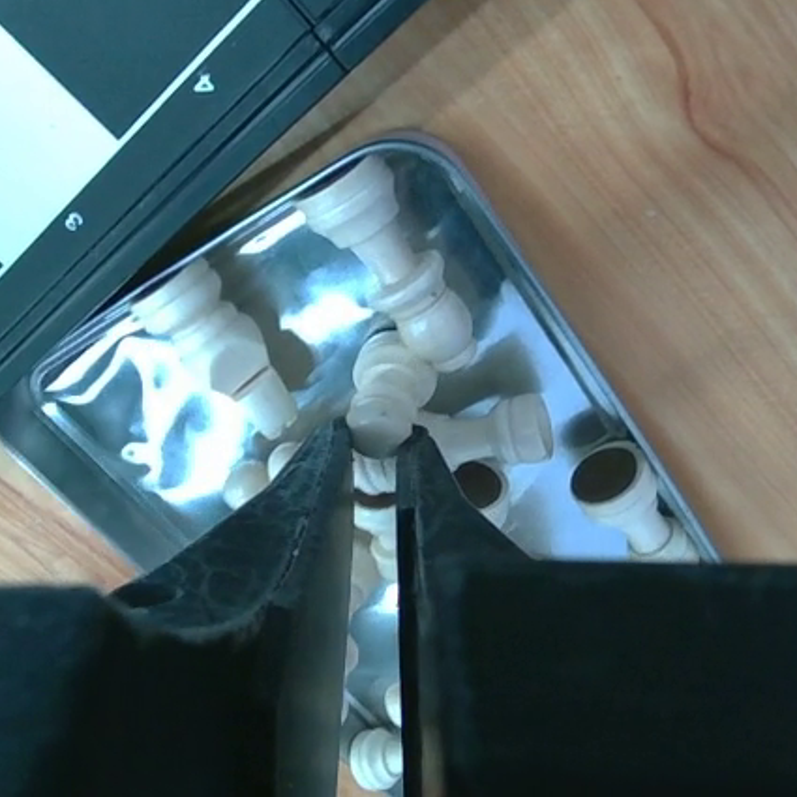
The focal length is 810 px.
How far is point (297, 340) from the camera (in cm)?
15.9
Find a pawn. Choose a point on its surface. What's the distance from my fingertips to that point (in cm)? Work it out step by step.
Where the fingertips would meet: at (376, 443), depth ≈ 14.9 cm
Pawn: at (186, 314), depth ≈ 14.8 cm
Forward = object depth - fingertip depth = 14.8 - 14.9 = -0.1 cm
Right of the fingertips ≈ -3.5 cm
Down from the fingertips ≈ -2.4 cm
Total distance = √(forward² + right² + down²) = √((-0.1)² + (-3.5)² + (-2.4)²) = 4.2 cm
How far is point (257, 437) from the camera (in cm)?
17.5
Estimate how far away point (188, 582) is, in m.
0.078
